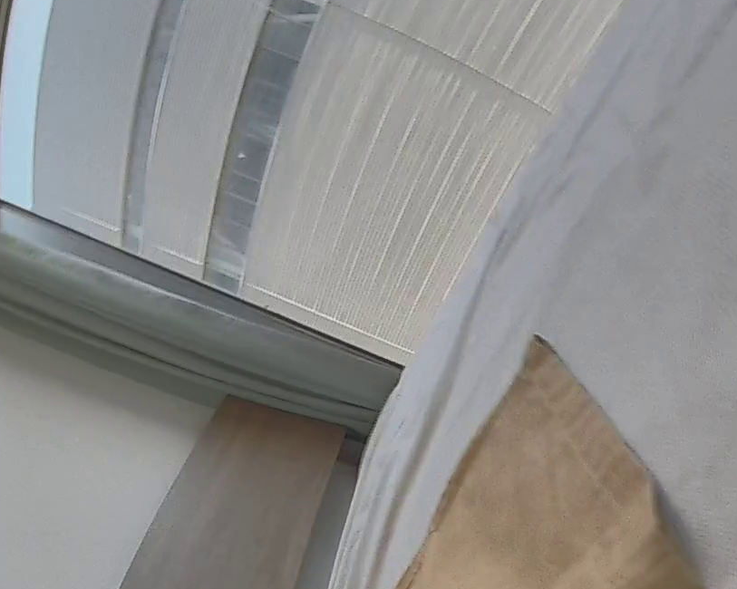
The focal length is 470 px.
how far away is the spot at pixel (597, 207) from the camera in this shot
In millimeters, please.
332 mm.
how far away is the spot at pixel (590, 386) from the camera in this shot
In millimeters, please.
218 mm.
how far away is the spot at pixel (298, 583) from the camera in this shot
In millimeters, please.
1058 mm.
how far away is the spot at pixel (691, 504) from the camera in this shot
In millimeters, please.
110 mm.
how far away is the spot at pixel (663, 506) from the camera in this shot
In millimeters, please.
123 mm.
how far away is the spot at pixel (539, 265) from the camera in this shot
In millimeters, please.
418 mm.
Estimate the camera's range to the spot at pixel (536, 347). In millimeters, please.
The depth is 306 mm.
